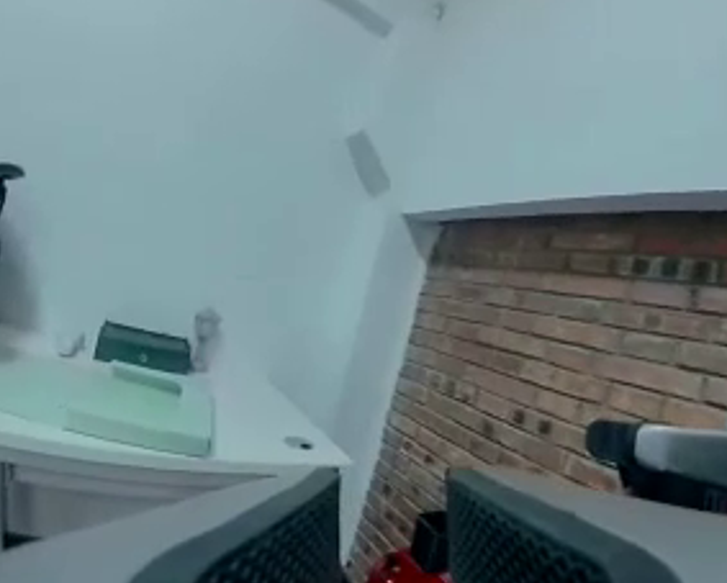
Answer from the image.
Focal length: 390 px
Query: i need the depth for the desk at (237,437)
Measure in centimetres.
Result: About 71.9 centimetres.
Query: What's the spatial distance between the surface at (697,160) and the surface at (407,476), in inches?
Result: About 44.2 inches.
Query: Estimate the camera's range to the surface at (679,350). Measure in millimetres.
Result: About 613 millimetres.
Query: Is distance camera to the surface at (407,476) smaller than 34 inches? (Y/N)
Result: N.
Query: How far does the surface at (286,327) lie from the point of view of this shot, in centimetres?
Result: About 126.5 centimetres.
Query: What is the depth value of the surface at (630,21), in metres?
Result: About 0.697 metres.
